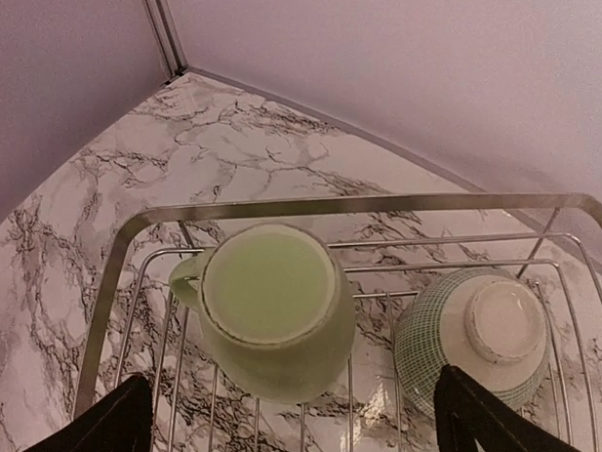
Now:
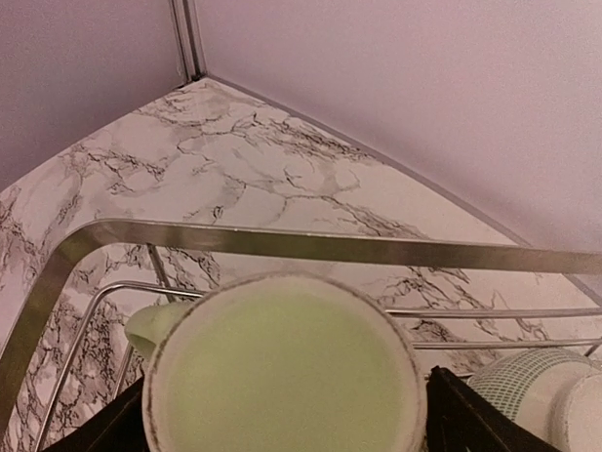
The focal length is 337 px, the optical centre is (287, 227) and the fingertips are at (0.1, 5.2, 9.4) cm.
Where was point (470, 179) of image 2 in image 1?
[422, 138]
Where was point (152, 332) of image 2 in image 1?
[195, 268]
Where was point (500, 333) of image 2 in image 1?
[449, 261]
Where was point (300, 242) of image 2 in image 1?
[284, 206]
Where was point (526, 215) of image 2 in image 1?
[471, 163]
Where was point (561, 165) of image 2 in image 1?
[493, 119]
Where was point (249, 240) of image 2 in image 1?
[245, 209]
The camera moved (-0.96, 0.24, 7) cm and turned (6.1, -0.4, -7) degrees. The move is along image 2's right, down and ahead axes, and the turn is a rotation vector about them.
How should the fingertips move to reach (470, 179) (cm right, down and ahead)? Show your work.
In image 1: (422, 138)
Lens distortion: too large to triangulate
Depth ~ 27.4 cm
Right of the camera ~ 16.7 cm
Down from the camera ~ -4.4 cm
From the fingertips = (right, down, depth) - fingertips = (16.7, -4.4, 27.4) - (0.1, 5.2, 9.4) = (16.6, -9.6, 18.0) cm
Would the fingertips close on that exact spot? no
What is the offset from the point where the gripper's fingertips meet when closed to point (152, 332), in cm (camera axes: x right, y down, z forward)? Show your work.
In image 1: (195, 268)
Lens distortion: too large to triangulate
Depth ~ 10.1 cm
Right of the camera ~ -4.4 cm
Down from the camera ~ 3.5 cm
From the fingertips = (right, down, depth) - fingertips = (-4.4, 3.5, 10.1) - (0.1, 5.2, 9.4) = (-4.5, -1.7, 0.7) cm
Would the fingertips close on that exact spot? maybe
